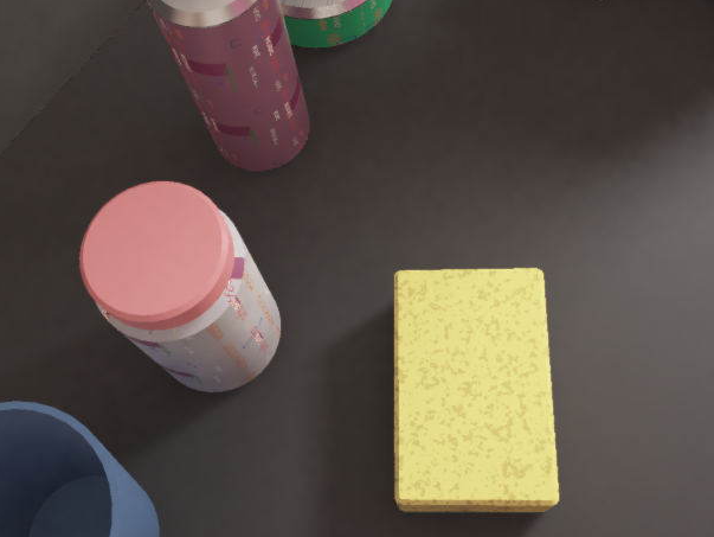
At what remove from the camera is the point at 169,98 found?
48.4cm

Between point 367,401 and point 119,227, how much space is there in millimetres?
152

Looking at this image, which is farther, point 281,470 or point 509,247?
point 509,247

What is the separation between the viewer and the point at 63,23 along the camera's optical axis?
0.780 meters

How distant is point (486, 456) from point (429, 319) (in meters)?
0.065

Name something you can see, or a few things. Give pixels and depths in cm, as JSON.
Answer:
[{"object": "can", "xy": [236, 64], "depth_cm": 36.8}, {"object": "jar", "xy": [181, 285], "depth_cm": 31.8}, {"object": "sponge", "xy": [473, 392], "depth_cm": 37.0}]

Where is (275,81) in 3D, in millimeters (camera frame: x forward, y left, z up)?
(394, 38, 86)

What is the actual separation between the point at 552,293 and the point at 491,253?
0.119ft

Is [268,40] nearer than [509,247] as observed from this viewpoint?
Yes

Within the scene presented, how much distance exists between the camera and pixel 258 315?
0.375 m

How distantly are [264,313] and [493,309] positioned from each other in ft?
0.336

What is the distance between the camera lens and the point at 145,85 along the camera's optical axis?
489mm

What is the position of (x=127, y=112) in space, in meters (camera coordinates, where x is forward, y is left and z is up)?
(0.484, 0.130, 0.089)

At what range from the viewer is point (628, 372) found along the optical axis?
1.342 ft

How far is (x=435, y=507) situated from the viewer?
0.370 meters

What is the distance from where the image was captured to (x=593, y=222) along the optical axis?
0.437 m

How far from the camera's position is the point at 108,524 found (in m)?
0.399
